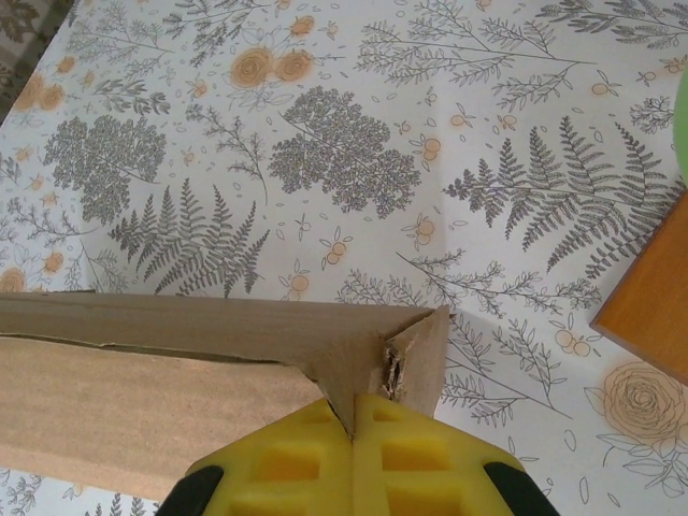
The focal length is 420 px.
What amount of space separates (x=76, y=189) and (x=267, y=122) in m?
0.202

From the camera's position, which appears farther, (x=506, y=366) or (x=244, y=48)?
(x=244, y=48)

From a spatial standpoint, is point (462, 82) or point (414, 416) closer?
point (414, 416)

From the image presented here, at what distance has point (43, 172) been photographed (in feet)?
1.354

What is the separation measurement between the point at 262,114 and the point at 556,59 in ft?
0.720

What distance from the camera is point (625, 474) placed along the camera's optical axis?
21.5 centimetres

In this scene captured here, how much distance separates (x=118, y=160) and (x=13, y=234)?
0.444ft

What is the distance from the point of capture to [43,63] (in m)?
0.455

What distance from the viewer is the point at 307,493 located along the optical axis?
5.9 centimetres

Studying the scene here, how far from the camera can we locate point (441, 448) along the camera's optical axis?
0.228 feet

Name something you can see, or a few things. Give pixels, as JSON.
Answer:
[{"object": "box wall", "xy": [366, 348]}]

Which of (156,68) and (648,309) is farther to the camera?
(156,68)

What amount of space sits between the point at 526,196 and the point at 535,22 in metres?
0.129

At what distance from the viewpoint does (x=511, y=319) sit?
0.817 feet

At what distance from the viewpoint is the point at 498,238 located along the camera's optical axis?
10.33 inches

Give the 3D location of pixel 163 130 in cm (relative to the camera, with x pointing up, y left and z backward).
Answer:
(11.4, 16.4, -37.4)

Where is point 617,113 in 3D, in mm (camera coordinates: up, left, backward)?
(89, -168, -257)

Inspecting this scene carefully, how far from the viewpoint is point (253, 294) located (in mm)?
307
